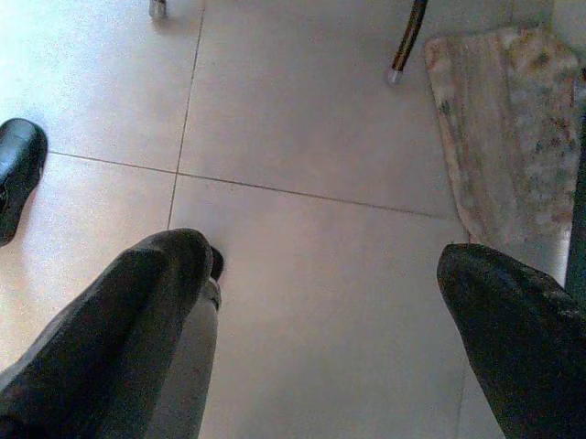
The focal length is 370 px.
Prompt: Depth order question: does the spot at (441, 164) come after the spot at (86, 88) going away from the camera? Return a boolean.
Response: True

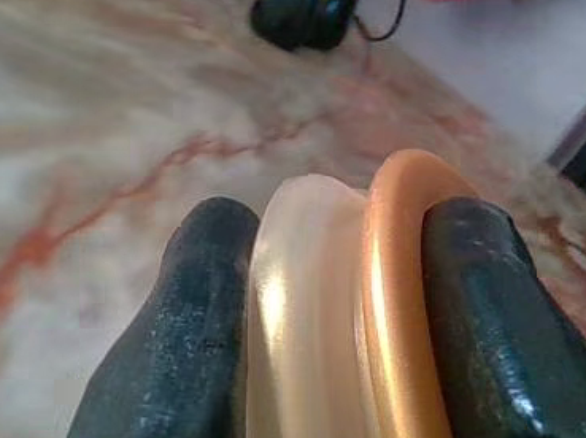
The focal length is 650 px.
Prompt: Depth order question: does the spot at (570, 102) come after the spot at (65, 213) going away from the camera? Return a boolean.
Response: True

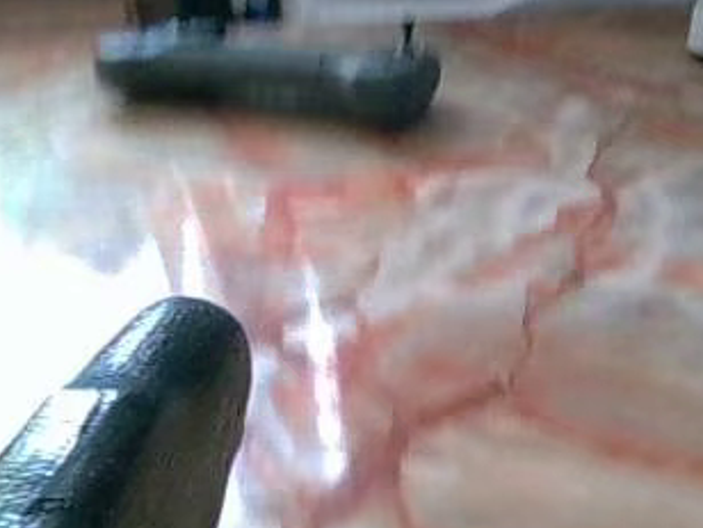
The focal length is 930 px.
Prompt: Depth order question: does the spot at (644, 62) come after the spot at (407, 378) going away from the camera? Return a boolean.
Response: True

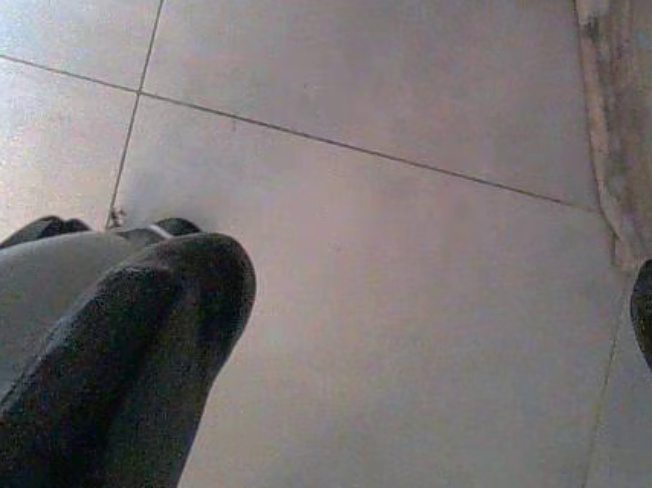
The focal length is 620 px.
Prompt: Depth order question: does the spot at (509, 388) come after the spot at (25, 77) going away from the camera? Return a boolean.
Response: True

